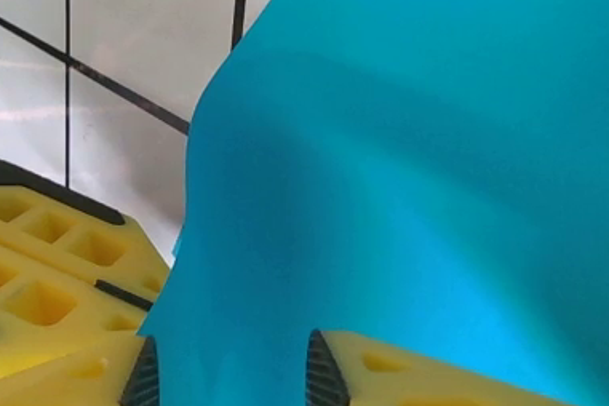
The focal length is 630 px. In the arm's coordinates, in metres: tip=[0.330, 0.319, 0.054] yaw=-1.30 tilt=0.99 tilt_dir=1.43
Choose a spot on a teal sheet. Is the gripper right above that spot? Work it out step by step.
Teal sheet: at (461, 149)
Going straight down, the gripper lands at: (413, 300)
Error right in the picture ≈ 0.009 m
Error up in the picture ≈ 0.030 m
Picture right, in the arm's axes = (cos(yaw), sin(yaw)) = (cos(-1.30), sin(-1.30)) = (0.267, -0.964)
Picture up, in the arm's axes = (-sin(yaw), cos(yaw)) = (0.964, 0.267)
Move = error right × picture right + error up × picture up = 0.009 × (0.267, -0.964) + 0.030 × (0.964, 0.267) = (0.031, -0.001) m
Target = tip + move = (0.330, 0.319) + (0.031, -0.001) = (0.361, 0.318) m
Distance to move = √(0.031² + (-0.001)²) = 0.031 m
Lined up (within 0.02 m)? 0.031 ≥ 0.02, so no
